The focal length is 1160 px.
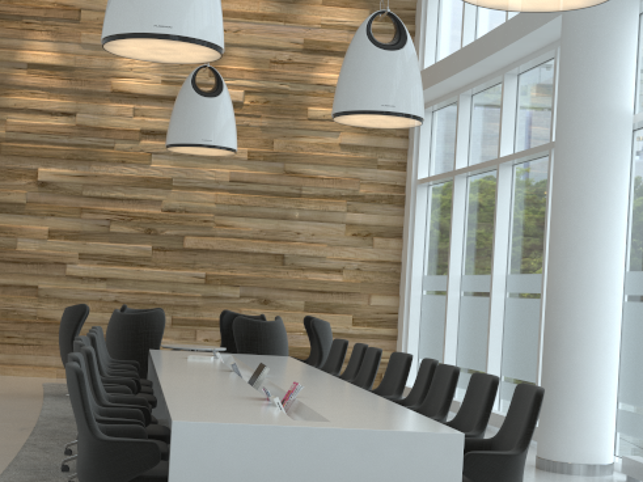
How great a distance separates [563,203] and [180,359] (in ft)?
12.3

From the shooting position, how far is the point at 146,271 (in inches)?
665

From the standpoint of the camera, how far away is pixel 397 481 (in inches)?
232

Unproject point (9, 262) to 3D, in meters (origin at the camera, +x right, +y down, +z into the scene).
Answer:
(-4.51, 0.31, 16.66)

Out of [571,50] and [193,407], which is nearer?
[193,407]

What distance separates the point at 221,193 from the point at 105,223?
69.1 inches

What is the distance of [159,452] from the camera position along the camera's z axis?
582 centimetres

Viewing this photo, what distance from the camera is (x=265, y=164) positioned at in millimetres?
17193

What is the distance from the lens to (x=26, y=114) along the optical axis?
1676 centimetres

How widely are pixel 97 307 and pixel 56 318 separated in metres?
0.61

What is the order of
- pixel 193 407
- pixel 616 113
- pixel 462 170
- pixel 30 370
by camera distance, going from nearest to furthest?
pixel 193 407, pixel 616 113, pixel 462 170, pixel 30 370

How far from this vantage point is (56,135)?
1680 cm

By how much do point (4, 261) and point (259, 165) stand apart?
13.0 ft

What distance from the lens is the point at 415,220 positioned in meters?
17.1

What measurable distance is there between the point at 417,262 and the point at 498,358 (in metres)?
3.36

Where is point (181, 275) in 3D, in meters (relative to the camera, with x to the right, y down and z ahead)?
(-2.05, 0.51, 16.95)

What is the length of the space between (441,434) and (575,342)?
4363mm

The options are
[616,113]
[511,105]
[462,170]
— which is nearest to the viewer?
[616,113]

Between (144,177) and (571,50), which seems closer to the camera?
(571,50)

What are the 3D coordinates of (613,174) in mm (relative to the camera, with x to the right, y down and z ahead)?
(2501, -562, 10077)

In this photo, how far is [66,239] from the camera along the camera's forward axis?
16783 millimetres

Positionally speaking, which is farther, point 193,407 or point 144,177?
point 144,177

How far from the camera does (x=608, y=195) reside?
10057 mm
